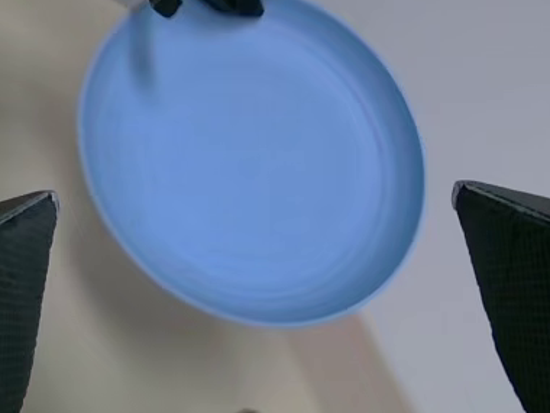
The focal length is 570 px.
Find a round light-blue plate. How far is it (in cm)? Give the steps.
Location: (252, 151)
Endpoints: (239, 17), (267, 325)
Size in pixels = sqrt((267 - 239)^2 + (325 - 17)^2) = 309 px
Physical size ≈ 18.7 cm
Depth = focal length * physical size / size in pixels = 570 * 18.7 / 309 = 34.5 cm
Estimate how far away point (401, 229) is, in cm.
33.2
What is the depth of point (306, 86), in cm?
36.2
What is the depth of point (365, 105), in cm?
36.4
